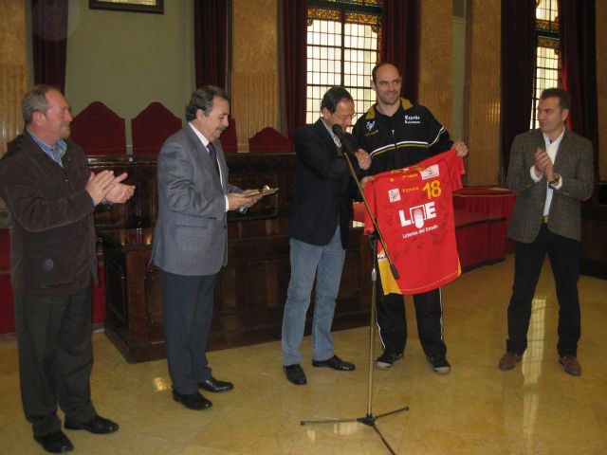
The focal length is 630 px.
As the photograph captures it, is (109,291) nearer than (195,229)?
No

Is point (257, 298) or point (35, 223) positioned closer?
point (35, 223)

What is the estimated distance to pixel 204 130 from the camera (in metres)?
2.98

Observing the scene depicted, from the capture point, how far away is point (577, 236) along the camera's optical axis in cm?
346

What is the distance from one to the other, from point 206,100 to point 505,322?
9.27 feet

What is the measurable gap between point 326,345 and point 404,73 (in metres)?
6.88

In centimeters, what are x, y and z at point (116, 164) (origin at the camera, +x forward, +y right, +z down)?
(530, -158, -53)

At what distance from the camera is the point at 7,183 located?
2.43 meters

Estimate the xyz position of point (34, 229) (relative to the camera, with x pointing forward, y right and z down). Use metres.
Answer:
(2.42, -1.03, 0.01)

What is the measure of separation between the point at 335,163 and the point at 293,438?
1.32 meters

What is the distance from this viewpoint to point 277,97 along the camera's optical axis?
9.00 meters

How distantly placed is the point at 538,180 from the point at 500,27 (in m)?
8.03

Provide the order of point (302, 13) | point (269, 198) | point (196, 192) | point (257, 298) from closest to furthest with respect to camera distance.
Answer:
point (196, 192), point (257, 298), point (269, 198), point (302, 13)

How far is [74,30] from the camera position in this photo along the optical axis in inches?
311

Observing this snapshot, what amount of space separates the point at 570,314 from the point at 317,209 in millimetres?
1611

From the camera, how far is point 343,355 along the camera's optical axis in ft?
12.8

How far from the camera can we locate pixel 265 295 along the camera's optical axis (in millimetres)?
4168

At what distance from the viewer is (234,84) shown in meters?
8.60

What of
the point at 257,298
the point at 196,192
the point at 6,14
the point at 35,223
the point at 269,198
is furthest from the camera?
the point at 6,14

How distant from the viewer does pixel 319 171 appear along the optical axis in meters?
3.19

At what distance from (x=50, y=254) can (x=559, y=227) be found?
258 centimetres

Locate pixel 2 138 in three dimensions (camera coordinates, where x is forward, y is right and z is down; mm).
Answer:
(7520, -3595, -1059)

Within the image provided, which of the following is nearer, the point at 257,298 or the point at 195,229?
the point at 195,229
